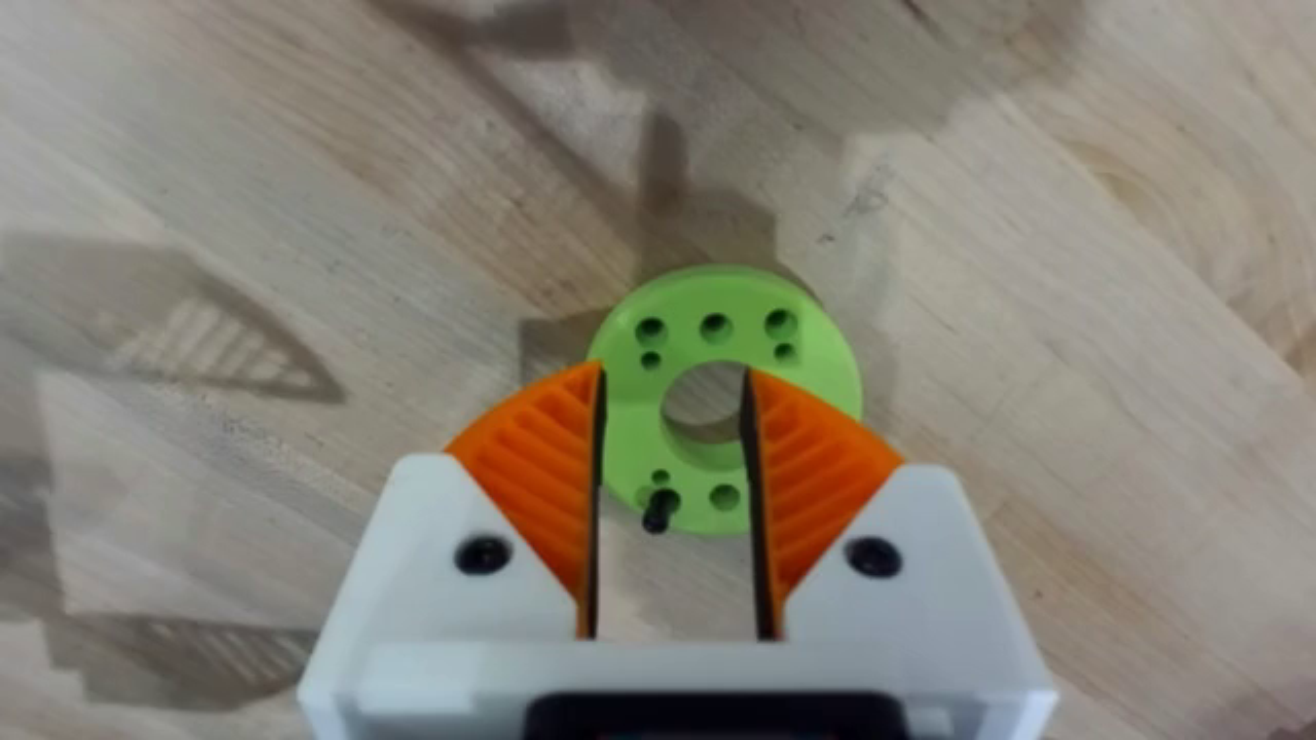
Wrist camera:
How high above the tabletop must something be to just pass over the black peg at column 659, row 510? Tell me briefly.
Its top is 28 mm up.

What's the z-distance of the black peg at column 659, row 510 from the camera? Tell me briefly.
I'd estimate 241 mm.

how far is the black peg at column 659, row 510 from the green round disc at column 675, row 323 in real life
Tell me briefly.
Roughly 62 mm.

